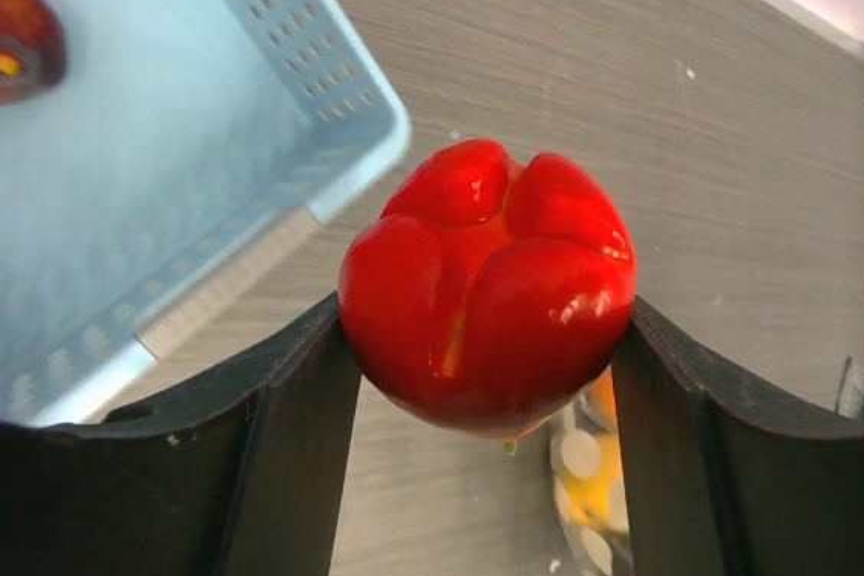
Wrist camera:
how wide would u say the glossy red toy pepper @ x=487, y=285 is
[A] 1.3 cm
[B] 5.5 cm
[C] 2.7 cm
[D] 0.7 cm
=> B
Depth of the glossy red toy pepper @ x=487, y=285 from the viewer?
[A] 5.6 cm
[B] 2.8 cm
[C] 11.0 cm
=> C
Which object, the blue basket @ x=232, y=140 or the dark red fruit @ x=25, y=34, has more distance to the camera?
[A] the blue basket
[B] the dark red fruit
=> A
